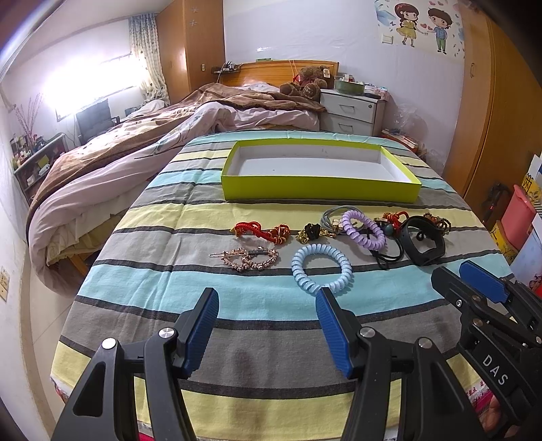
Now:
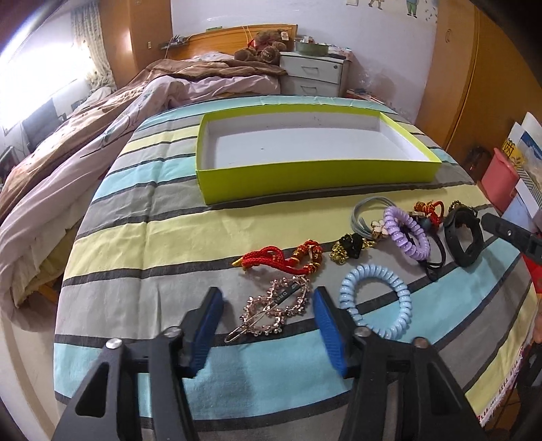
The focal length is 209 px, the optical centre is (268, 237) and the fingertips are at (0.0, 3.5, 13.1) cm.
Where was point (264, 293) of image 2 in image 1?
[242, 248]
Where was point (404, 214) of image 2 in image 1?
[366, 218]
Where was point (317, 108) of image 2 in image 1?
[332, 142]
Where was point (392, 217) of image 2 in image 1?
[348, 215]
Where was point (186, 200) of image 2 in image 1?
[213, 196]
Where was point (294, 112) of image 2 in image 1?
[307, 145]
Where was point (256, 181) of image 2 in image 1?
[259, 187]
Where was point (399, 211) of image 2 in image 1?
[360, 215]
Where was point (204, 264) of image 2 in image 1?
[214, 231]
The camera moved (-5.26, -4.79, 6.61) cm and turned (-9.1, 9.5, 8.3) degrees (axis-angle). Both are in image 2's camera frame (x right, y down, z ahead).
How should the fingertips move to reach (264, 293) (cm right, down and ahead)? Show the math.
Same point in image 1: (242, 248)
Lens distortion: small
Corrected for the turn = (242, 248) rotated by (9.1, -9.5, -8.3) degrees = (205, 221)
Disparity in y = 221 - 293 = -72 px
Pixels from centre = 221 - 237 = -16 px
Depth = (focal length * move down - pixels from centre * move ahead) / disparity = (209 * (-4.79) - (-16) * 6.61) / (-72) = (-1001.11 - (-105.76)) / (-72) = -895.35 / (-72) = 12.4 cm
Right of the camera = (x - centre x) * depth / focal length = (264 - 268) * 12.4 / 209 = -0.2 cm
Down from the camera = (y - centre y) * depth / focal length = (293 - 237) * 12.4 / 209 = 3.3 cm
From the fingertips = (right, down, depth) - fingertips = (-0.2, 3.3, 12.4) - (0.0, 3.5, 13.1) = (-0.2, -0.2, -0.7) cm
Would the fingertips close on that exact spot? yes
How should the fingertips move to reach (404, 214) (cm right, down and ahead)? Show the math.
Same point in image 1: (366, 218)
Lens distortion: too large to triangulate
Depth by eye: about 15.2 cm
Right of the camera: about 11.8 cm
Down from the camera: about -2.0 cm
From the fingertips = (right, down, depth) - fingertips = (11.8, -2.0, 15.2) - (0.0, 3.5, 13.1) = (11.8, -5.5, 2.1) cm
Would the fingertips close on that exact spot? no
